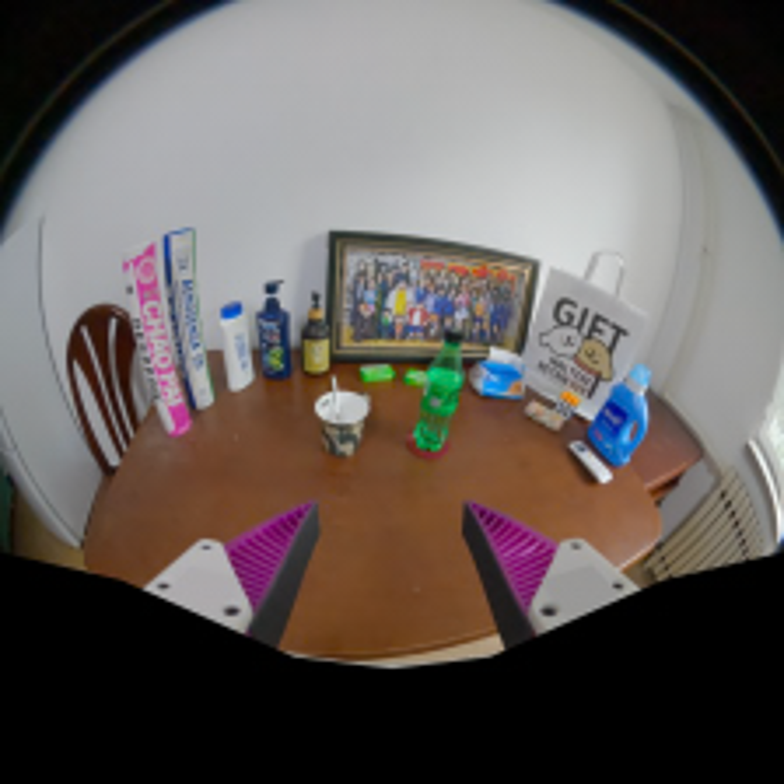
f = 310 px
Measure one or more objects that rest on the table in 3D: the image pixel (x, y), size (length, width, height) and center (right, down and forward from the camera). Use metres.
1. paper cup: [344, 414], [0.091, 0.091, 0.094], [-0.089, 0.063, 0.563] m

